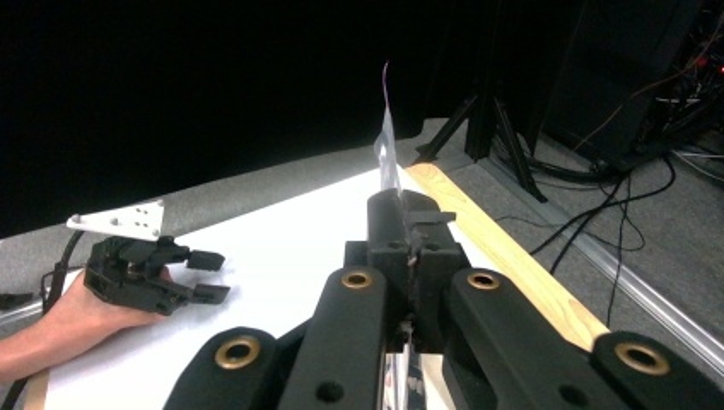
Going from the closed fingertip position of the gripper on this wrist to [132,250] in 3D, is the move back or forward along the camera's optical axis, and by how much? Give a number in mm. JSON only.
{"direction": "forward", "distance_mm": 244}

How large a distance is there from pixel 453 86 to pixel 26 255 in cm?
176.4

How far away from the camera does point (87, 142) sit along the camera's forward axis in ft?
3.516

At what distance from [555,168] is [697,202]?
0.505 metres

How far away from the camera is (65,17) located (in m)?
0.869

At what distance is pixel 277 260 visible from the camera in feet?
1.585

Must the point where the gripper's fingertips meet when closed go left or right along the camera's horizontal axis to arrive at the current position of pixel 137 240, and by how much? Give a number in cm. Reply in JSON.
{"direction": "left", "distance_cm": 22.9}

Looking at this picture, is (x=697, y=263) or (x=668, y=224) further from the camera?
(x=668, y=224)

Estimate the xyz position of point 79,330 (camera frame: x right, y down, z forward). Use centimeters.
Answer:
(-27.9, 12.5, 36.4)

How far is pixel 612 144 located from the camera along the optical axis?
52.51 inches

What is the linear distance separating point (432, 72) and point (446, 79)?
112 millimetres

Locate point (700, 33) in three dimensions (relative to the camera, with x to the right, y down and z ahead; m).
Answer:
(1.082, -0.546, 1.180)

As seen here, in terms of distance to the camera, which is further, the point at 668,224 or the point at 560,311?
the point at 668,224

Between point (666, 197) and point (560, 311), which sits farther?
point (666, 197)

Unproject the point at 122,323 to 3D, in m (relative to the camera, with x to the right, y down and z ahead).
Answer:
(-0.246, 0.123, 0.379)

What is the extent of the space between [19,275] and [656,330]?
6.721 ft

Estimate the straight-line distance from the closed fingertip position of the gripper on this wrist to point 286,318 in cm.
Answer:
34.7

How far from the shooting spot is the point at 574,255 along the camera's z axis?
1.218 meters

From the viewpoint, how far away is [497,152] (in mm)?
1653

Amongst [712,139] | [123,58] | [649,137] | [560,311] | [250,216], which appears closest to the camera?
[560,311]

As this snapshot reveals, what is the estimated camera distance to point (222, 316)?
428 millimetres

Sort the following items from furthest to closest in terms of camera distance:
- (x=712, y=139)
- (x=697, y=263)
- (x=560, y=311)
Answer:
(x=712, y=139)
(x=697, y=263)
(x=560, y=311)

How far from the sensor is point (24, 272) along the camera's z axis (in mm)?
1319

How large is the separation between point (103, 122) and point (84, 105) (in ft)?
0.207

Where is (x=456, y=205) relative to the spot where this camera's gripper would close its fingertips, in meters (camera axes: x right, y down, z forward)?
(0.135, -0.004, 0.448)

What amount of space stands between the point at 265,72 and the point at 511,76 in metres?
0.887

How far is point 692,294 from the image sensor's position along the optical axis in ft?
3.580
